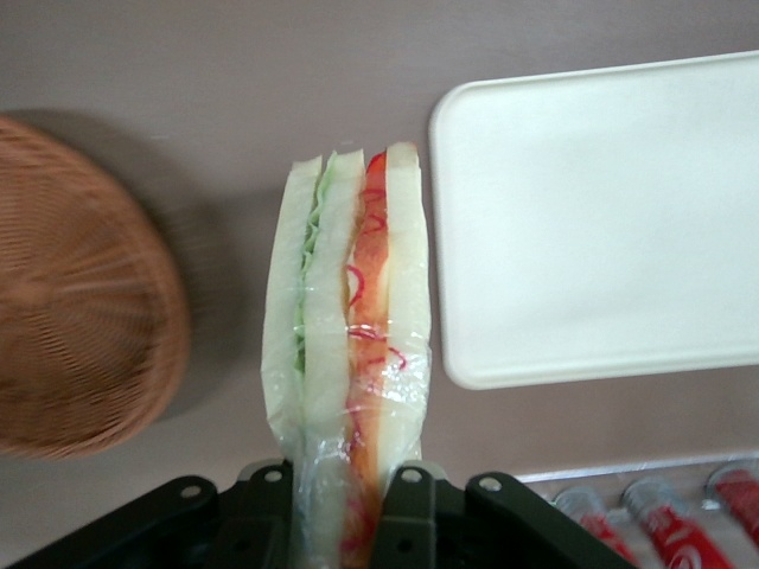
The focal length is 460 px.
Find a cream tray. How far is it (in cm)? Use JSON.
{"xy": [604, 218], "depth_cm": 38.2}
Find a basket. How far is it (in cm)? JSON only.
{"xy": [70, 298], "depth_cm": 39.4}
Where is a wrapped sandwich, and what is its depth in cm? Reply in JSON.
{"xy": [350, 345], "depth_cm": 12.9}
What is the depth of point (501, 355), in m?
0.427
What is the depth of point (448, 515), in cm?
10.7
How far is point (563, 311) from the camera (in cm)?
41.2
